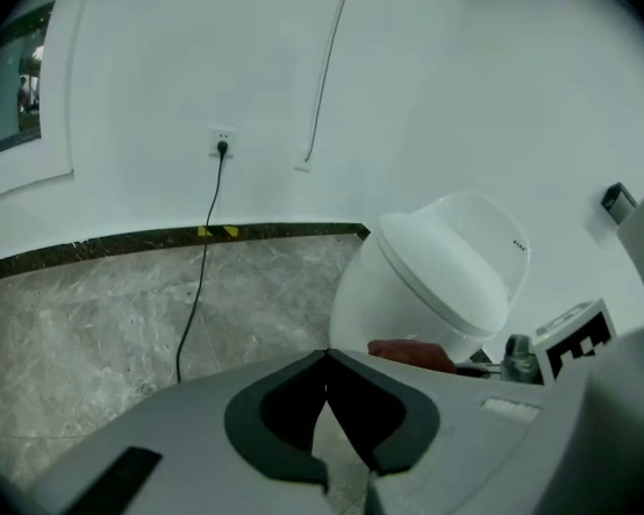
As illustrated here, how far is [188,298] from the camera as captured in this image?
494 millimetres

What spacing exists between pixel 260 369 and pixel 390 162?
1203 millimetres

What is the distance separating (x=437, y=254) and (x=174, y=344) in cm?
68.7

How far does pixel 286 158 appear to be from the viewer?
66.1cm

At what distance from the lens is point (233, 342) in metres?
0.456

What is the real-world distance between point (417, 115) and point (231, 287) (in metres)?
1.352

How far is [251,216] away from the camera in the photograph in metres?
0.743

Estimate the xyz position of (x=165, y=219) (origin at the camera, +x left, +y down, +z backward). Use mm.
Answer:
(585, -145, -527)

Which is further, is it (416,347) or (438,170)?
(438,170)

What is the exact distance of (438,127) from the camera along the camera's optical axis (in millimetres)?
730

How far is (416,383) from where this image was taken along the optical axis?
0.198 ft

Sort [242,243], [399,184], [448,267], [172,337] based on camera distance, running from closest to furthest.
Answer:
[448,267], [172,337], [242,243], [399,184]

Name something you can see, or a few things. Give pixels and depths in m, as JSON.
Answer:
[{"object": "wall socket", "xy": [223, 136], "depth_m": 0.482}, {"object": "cloth", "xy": [412, 355], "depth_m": 0.158}]

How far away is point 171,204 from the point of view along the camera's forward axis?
0.512 meters

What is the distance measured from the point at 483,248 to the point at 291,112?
2.738ft

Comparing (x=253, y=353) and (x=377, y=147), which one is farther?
(x=377, y=147)

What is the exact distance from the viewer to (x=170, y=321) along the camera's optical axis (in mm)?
414

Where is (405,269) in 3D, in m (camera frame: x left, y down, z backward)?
(-0.123, 0.017, -0.244)
